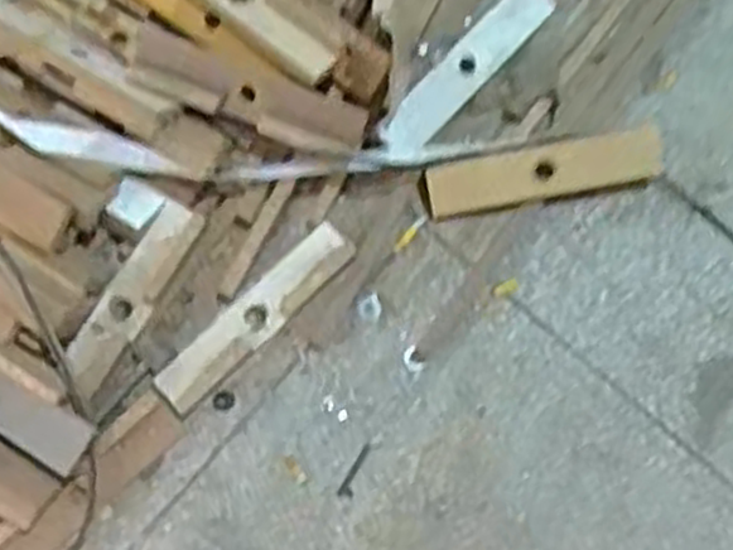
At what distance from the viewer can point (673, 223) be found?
1.269m

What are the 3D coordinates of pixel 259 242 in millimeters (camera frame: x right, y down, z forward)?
(-139, -42, 1248)

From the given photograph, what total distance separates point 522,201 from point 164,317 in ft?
1.594

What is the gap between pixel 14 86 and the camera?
1.243 metres

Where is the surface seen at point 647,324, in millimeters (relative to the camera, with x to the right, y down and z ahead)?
(362, 64, 1239)

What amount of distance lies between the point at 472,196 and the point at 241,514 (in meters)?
0.499

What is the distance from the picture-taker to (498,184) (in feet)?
4.110

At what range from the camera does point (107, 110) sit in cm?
122.6

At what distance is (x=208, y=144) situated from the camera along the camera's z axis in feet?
4.042

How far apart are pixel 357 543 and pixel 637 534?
35.0cm

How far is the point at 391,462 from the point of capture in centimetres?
121.2

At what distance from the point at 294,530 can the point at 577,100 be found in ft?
2.210

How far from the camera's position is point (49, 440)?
46.20 inches

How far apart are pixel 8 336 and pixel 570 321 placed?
0.701 m

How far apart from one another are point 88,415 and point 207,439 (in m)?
0.149

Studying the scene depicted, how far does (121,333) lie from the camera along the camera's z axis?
122.2cm

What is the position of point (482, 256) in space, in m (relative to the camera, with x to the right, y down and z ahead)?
(0.151, -0.024, 1.255)

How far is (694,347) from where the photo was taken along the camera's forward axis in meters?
1.230
